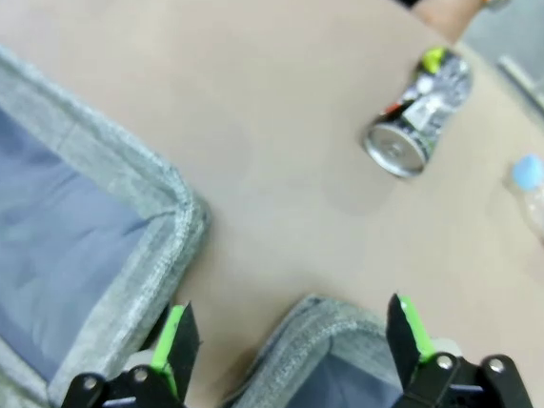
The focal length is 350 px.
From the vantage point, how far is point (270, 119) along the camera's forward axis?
26.8 cm

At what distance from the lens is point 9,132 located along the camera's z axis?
235mm

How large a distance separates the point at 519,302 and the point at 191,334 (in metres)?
0.310

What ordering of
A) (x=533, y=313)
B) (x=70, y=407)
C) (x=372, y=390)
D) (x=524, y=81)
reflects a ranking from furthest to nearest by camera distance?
1. (x=524, y=81)
2. (x=533, y=313)
3. (x=372, y=390)
4. (x=70, y=407)

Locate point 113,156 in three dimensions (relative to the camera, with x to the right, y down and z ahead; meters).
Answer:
(-0.115, -0.035, 0.237)

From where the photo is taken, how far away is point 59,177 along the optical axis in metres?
0.236

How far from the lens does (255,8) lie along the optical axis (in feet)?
0.936

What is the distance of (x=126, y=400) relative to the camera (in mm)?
82

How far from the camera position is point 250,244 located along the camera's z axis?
0.251m

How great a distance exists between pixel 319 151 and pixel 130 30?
20.0 cm

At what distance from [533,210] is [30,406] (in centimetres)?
46.6

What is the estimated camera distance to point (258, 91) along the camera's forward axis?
271 millimetres

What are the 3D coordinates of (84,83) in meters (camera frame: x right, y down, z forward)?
(-0.160, -0.105, 0.257)

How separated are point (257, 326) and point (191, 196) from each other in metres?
0.119

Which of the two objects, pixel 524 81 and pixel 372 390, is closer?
pixel 372 390

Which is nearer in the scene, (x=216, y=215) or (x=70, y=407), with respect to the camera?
(x=70, y=407)

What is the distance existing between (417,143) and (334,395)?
19.3 cm

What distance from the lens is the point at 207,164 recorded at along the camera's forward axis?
257 mm

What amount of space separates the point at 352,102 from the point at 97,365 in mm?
287

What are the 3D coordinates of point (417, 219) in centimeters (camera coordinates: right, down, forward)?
(11.9, 1.2, 26.9)

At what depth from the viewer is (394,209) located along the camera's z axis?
268mm

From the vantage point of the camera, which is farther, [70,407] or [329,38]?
[329,38]

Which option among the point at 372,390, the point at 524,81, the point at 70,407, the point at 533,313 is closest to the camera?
the point at 70,407
